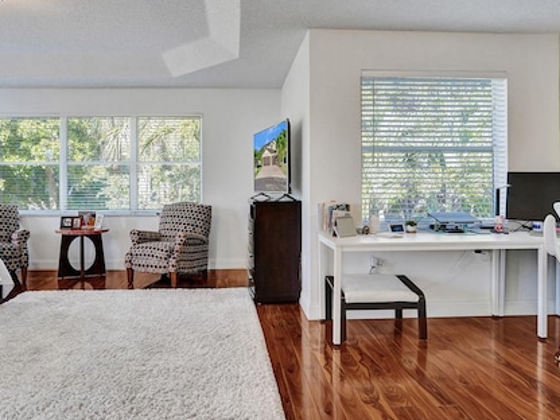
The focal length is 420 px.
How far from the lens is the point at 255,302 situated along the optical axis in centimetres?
398

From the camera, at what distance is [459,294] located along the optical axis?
3.76 metres

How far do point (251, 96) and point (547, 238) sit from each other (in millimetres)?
3712

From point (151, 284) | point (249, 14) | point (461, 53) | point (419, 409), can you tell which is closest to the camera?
point (419, 409)

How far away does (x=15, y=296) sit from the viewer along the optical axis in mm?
3980

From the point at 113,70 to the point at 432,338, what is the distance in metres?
4.25

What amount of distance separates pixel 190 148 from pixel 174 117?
0.46 metres

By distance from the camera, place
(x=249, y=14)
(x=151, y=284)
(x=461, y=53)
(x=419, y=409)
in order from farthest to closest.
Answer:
1. (x=151, y=284)
2. (x=461, y=53)
3. (x=249, y=14)
4. (x=419, y=409)

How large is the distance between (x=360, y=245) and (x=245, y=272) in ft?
8.47

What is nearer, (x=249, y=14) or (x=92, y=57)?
(x=249, y=14)

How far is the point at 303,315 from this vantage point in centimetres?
365

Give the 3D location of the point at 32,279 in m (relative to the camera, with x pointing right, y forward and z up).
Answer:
(-2.91, 4.76, -0.81)

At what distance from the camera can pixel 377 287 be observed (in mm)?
3101

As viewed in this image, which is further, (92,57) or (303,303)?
(92,57)

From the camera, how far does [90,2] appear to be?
299 centimetres

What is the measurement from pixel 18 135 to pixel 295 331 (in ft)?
14.6

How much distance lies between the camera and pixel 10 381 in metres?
2.29

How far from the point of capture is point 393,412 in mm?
2178

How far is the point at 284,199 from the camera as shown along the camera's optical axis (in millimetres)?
4103

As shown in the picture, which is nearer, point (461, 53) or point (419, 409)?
point (419, 409)

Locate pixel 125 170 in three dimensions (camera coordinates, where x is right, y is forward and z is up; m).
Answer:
(-2.06, 5.39, 0.53)

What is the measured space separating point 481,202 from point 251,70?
2.68 m

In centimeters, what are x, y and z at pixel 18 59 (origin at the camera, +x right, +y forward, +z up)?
(-304, 452, 174)
